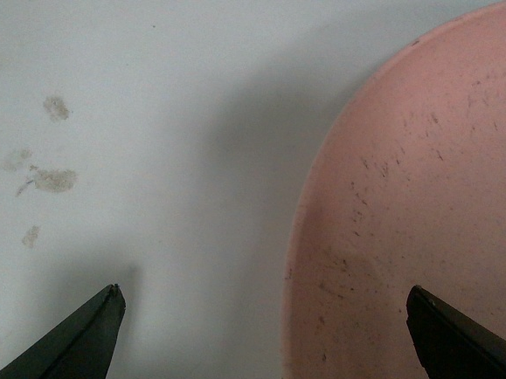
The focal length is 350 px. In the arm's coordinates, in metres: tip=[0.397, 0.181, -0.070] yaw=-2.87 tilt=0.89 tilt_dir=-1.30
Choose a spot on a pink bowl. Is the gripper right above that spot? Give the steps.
Pink bowl: at (402, 209)
Spot straight below the gripper: (253, 293)
Gap right in the picture ~ 0.052 m
Gap up in the picture ~ 0.029 m
Picture right, in the arm's axes = (cos(yaw), sin(yaw)) = (cos(-2.87), sin(-2.87)) = (-0.963, -0.268)
Picture up, in the arm's axes = (-sin(yaw), cos(yaw)) = (0.268, -0.963)
Move = gap right * picture right + gap up * picture up = 0.052 * (-0.963, -0.268) + 0.029 * (0.268, -0.963) = (-0.042, -0.042) m
Goal = tip + move = (0.397, 0.181) + (-0.042, -0.042) = (0.355, 0.139) m
Length of the move = sqrt((-0.042)**2 + (-0.042)**2) = 0.059 m
Lined up (within 0.02 m)? 0.059 >= 0.02, so no
